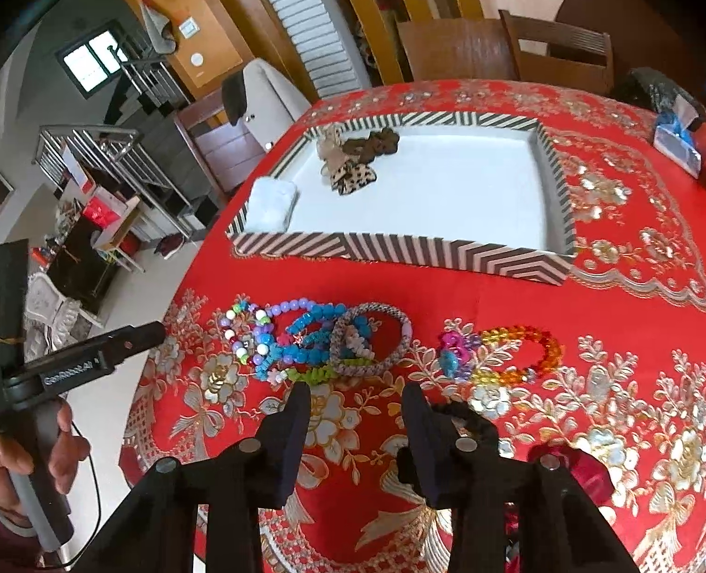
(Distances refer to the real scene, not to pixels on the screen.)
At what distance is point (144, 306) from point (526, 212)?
7.705 feet

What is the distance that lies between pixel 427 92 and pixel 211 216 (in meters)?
2.05

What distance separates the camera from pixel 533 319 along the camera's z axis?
0.574 feet

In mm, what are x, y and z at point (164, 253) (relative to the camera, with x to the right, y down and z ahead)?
(-1561, -315, 2022)

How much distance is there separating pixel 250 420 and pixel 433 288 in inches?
7.03

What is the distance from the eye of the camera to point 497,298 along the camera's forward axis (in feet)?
0.63

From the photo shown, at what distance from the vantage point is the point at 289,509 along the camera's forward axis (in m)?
0.15

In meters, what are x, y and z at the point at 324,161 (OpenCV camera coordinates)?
(-0.039, -0.178, 0.377)

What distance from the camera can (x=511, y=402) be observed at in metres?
0.15

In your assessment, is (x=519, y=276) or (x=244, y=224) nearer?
(x=519, y=276)

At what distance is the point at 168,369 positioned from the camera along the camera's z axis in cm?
26.4

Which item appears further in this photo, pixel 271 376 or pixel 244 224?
pixel 244 224

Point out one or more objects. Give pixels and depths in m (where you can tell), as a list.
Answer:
- pink-and-blue charm [454,353]: 0.180 m
- rainbow bead bracelet [524,355]
- woven grey bangle [370,341]
- striped tray [393,253]: 0.225 m

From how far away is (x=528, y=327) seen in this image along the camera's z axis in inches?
6.73

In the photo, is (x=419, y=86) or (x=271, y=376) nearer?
(x=271, y=376)

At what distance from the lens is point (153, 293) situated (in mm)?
1813

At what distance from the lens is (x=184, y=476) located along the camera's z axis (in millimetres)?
57

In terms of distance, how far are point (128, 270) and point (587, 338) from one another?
317.4cm
